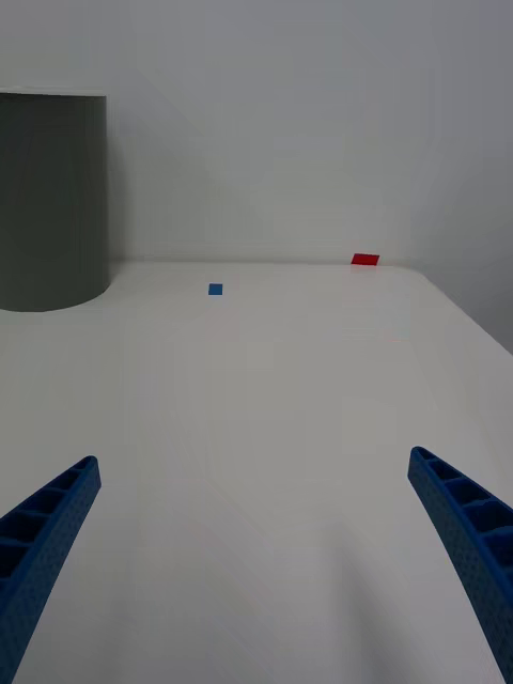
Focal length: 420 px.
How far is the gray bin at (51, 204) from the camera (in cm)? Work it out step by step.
Actual size ≈ 22.7 cm
Opposite edges: (55, 95), (55, 309)
Size in the image = 309 − 95 = 214 px
Depth = focal length × actual size ÷ size in the image = 420 × 22.7 ÷ 214 = 44.6 cm
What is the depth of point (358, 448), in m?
0.332
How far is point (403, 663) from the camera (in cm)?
20.5
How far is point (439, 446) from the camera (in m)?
0.339
